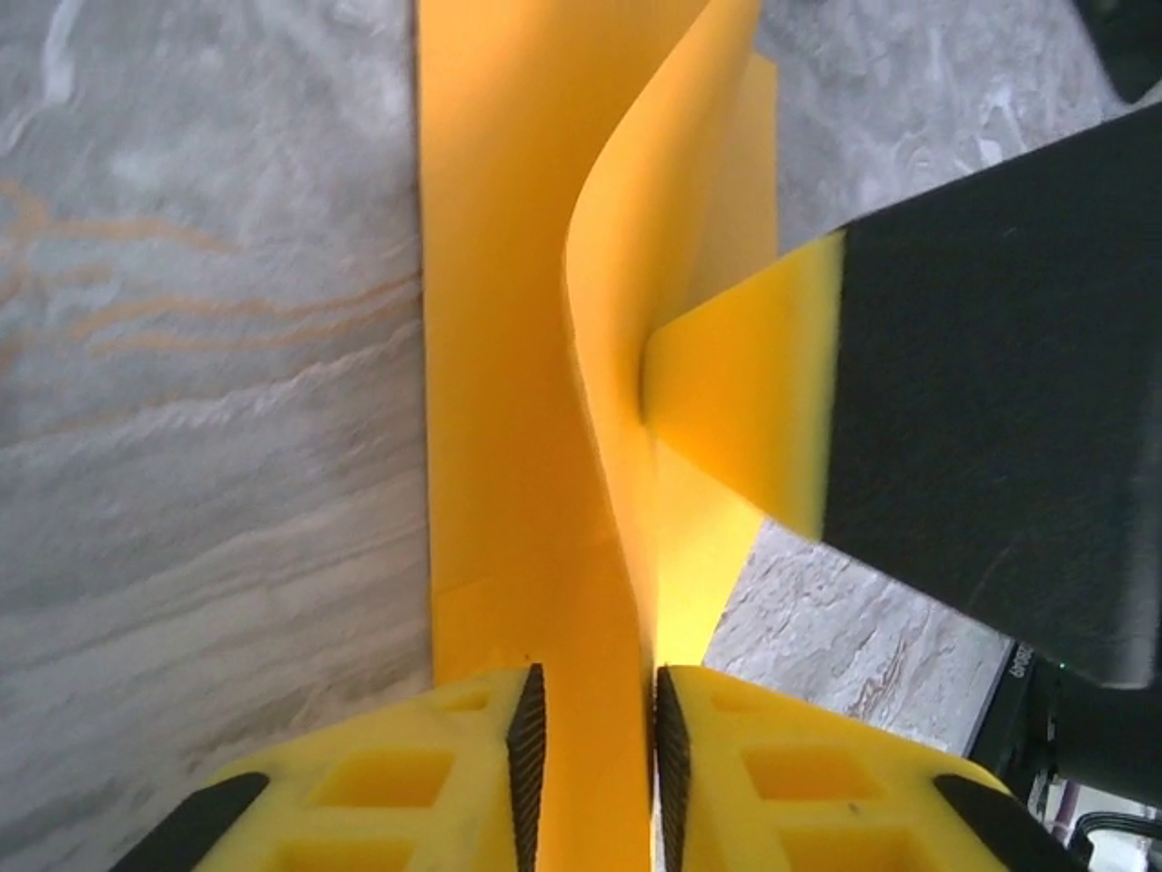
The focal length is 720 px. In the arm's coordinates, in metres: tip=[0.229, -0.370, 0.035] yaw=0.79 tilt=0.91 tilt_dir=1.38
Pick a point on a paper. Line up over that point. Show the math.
Paper: at (500, 366)
Going straight down, the gripper lands at: (496, 669)
Offset right in the picture ≈ -0.003 m
Offset up in the picture ≈ 0.045 m
Picture right, in the arm's axes = (cos(yaw), sin(yaw)) = (cos(0.79), sin(0.79)) = (0.704, 0.710)
Picture up, in the arm's axes = (-sin(yaw), cos(yaw)) = (-0.710, 0.704)
Move = offset right × picture right + offset up × picture up = -0.003 × (0.704, 0.710) + 0.045 × (-0.710, 0.704) = (-0.034, 0.030) m
New position = tip + move = (0.229, -0.370) + (-0.034, 0.030) = (0.195, -0.340) m
Distance to move = √((-0.034)² + 0.030²) = 0.045 m
Lined up to begin with (within 0.02 m)? 0.045 ≥ 0.02, so no
